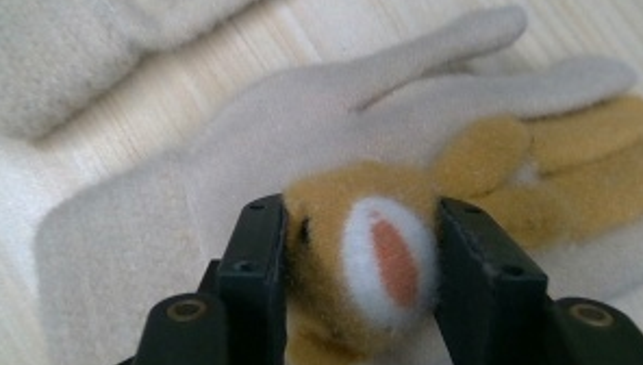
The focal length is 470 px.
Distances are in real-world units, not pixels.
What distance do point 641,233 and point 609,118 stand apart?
2.7 cm

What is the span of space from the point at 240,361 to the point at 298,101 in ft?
0.21

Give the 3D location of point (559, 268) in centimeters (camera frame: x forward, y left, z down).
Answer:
(10.4, -5.2, 1.9)

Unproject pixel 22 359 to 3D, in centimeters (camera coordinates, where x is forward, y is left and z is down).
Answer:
(14.2, 9.3, 5.5)

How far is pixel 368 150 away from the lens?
0.10 metres

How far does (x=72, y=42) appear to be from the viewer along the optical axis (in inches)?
5.93

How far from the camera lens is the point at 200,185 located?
0.11 m

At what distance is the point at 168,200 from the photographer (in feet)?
0.38

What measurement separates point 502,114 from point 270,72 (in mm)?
88

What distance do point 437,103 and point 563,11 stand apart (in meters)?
0.10

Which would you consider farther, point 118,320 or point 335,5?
point 335,5

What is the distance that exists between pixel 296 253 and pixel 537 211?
4.7cm

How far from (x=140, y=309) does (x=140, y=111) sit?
0.243ft

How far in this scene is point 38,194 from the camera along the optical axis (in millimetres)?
153

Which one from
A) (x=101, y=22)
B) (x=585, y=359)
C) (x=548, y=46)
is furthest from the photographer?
(x=548, y=46)

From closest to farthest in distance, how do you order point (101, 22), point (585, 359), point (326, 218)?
point (585, 359)
point (326, 218)
point (101, 22)

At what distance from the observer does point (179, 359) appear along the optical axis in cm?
5.6

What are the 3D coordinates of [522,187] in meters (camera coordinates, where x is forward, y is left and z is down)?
(0.094, -0.040, 0.001)

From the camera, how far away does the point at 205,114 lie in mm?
161

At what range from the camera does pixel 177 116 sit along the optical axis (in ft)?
0.53

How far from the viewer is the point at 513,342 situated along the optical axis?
0.221 feet

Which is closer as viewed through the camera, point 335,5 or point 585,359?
point 585,359

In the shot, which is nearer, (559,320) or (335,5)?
(559,320)
